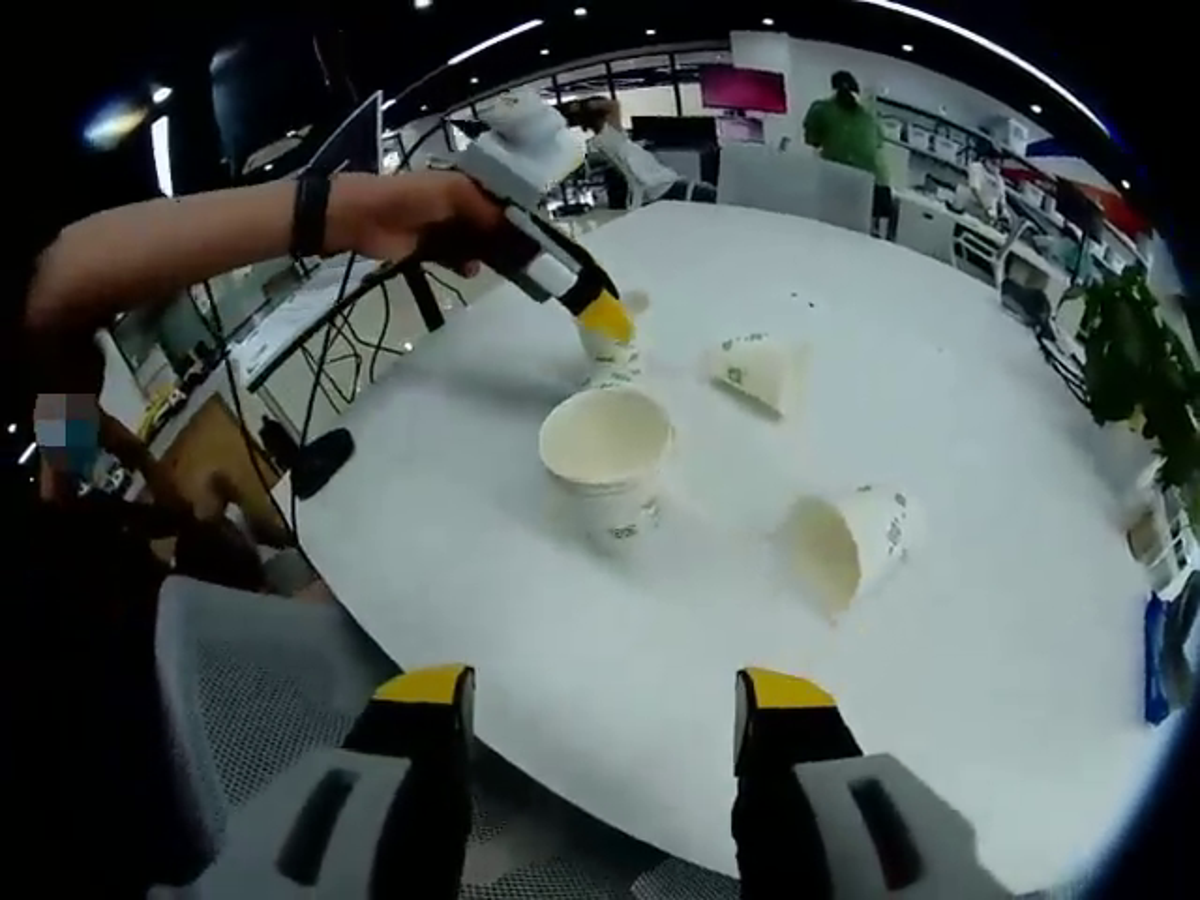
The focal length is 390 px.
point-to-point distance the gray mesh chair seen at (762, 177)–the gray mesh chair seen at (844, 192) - 23.0 cm
